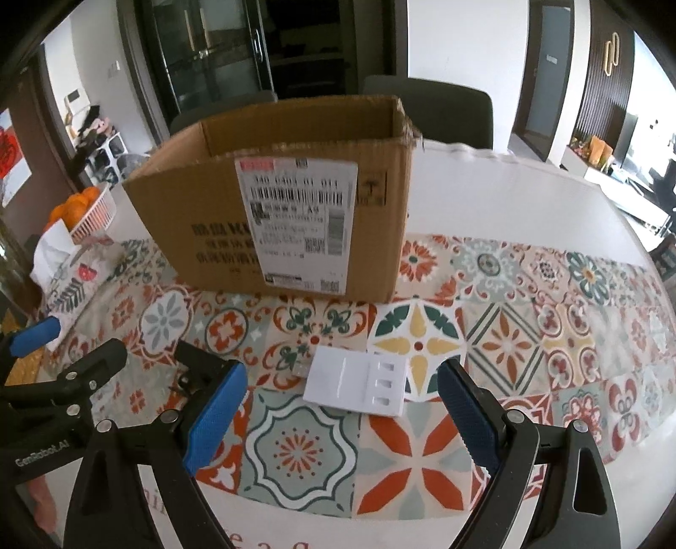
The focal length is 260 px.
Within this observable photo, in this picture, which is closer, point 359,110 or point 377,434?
point 377,434

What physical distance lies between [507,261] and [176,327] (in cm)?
39.1

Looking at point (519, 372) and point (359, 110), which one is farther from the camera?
point (359, 110)

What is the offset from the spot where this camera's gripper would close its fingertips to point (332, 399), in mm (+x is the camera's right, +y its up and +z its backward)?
(-8, -44, -54)

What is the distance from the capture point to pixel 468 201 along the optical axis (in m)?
0.335

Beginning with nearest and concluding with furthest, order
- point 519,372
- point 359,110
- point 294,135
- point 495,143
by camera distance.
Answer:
1. point 519,372
2. point 359,110
3. point 294,135
4. point 495,143

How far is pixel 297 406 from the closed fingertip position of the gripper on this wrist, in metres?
0.097

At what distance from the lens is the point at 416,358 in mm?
214

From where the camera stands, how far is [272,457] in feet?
0.565

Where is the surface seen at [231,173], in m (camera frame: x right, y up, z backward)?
(-0.070, 0.074, -0.142)

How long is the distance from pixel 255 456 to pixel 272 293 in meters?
0.154

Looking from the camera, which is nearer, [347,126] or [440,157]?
[347,126]

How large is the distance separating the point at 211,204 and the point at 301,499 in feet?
0.760

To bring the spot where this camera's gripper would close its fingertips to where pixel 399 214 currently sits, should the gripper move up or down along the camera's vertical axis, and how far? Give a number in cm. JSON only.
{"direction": "up", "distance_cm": 8.5}

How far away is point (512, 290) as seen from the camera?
0.799ft

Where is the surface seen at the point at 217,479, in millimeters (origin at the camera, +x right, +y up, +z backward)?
(-105, -159, -158)

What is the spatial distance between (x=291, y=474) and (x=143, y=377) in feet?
0.625

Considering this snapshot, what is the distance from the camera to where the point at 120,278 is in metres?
0.304

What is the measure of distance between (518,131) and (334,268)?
3.797 meters

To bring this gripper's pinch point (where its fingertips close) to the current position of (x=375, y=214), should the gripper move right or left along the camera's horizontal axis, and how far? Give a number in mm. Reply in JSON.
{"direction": "right", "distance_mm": 20}

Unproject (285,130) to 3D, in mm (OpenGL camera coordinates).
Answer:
(-62, 178, -244)

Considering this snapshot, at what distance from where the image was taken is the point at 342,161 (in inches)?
5.15

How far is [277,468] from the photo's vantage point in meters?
0.167

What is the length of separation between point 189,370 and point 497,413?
0.231 m

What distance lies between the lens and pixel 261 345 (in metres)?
0.231

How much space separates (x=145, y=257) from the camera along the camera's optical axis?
32.2cm

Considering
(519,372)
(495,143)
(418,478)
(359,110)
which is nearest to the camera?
(418,478)
